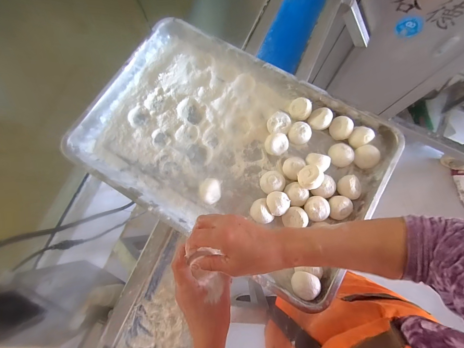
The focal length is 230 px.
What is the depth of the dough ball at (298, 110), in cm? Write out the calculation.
Edges: (288, 109), (312, 109)
Real size ≈ 5.1 cm
Apparent size = 312 − 288 = 24 px
Distance = focal length × real size ÷ apparent size = 230 × 5.1 ÷ 24 = 48.9 cm
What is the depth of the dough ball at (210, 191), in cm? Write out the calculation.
Edges: (210, 178), (210, 204)
Real size ≈ 5.3 cm
Apparent size = 204 − 178 = 26 px
Distance = focal length × real size ÷ apparent size = 230 × 5.3 ÷ 26 = 46.9 cm
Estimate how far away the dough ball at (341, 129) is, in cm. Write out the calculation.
Edges: (328, 128), (353, 128)
Real size ≈ 5.1 cm
Apparent size = 353 − 328 = 25 px
Distance = focal length × real size ÷ apparent size = 230 × 5.1 ÷ 25 = 46.9 cm
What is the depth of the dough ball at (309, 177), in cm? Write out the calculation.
Edges: (297, 177), (324, 177)
Real size ≈ 5.1 cm
Apparent size = 324 − 297 = 27 px
Distance = focal length × real size ÷ apparent size = 230 × 5.1 ÷ 27 = 43.4 cm
